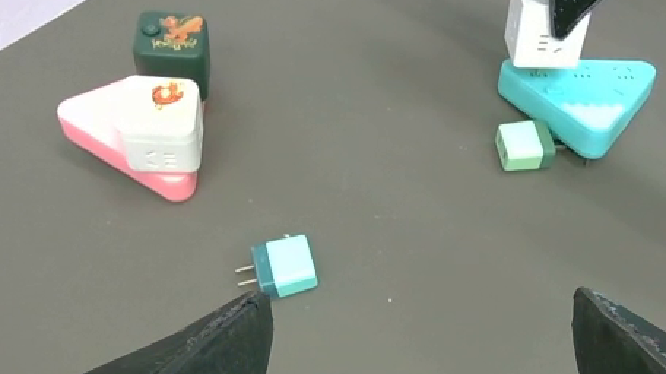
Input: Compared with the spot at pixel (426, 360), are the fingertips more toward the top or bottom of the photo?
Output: The fingertips are nearer the top of the photo than the spot at pixel (426, 360).
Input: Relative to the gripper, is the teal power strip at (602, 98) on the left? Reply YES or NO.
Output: NO
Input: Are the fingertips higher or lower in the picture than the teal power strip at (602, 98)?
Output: In the picture, the fingertips appear lower than the teal power strip at (602, 98).
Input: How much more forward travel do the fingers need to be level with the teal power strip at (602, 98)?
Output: Around 13.7 inches to go.
